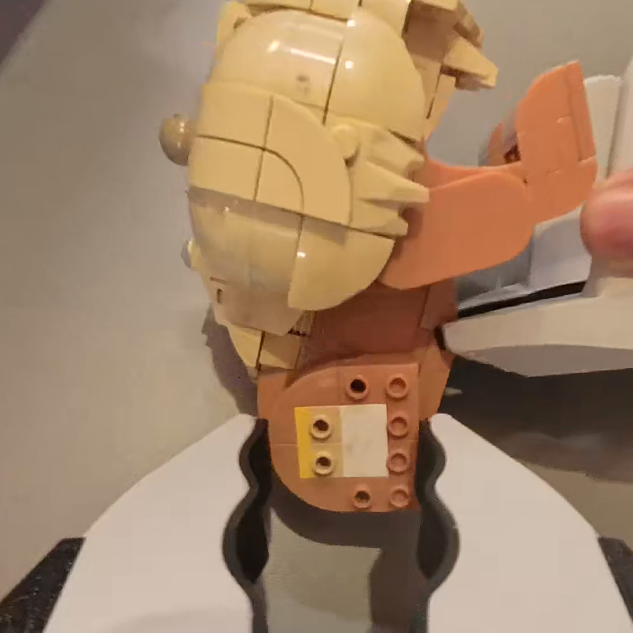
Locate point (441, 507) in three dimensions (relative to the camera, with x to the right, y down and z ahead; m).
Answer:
(0.020, 0.030, 0.093)

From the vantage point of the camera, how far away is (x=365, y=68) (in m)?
0.11

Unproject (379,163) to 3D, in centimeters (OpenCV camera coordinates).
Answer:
(1.0, -2.2, 10.8)

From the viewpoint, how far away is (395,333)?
13.3cm

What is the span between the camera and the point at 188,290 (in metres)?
0.18

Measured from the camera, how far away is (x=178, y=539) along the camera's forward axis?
0.290ft

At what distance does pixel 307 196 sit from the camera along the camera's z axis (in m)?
0.11

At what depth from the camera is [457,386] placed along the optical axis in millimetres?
178

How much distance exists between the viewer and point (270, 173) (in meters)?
0.11

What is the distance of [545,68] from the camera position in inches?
8.71

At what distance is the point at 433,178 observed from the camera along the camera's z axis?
0.390 ft
